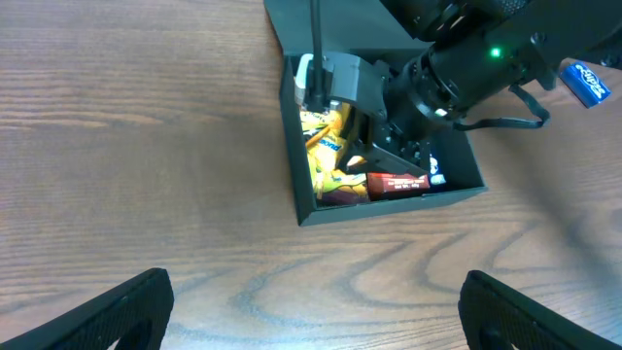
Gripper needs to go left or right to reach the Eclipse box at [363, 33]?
The answer is right.
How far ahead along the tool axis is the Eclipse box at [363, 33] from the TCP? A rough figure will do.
Estimated 38 centimeters.
